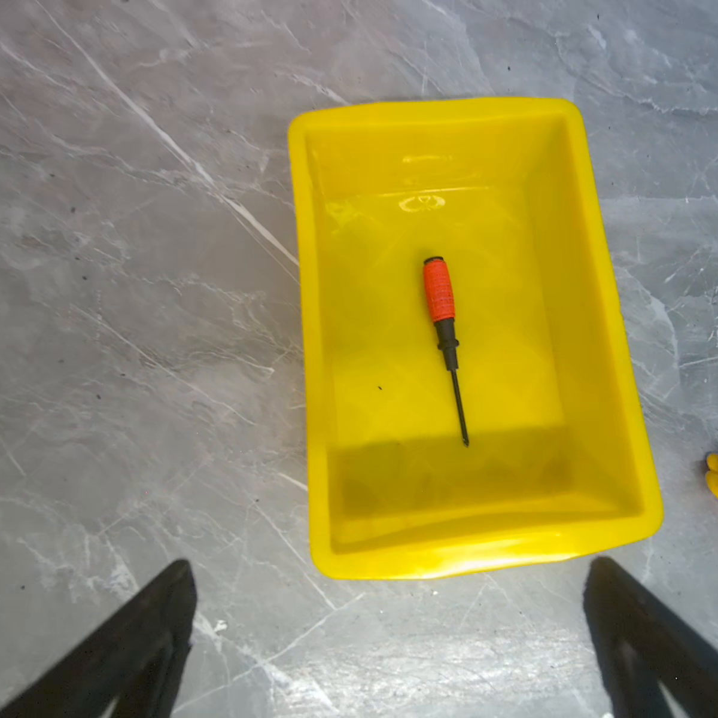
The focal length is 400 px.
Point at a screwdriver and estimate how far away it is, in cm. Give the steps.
Position in the image: (437, 280)
Edges: (432, 257), (469, 441)
Size in the image = √((469 - 432)² + (441 - 257)²) = 188 px
True size ≈ 12.6 cm
Depth = focal length × true size / size in the image = 400 × 12.6 / 188 = 26.8 cm
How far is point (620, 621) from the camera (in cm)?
8.2
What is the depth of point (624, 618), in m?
0.080
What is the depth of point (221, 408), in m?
0.281
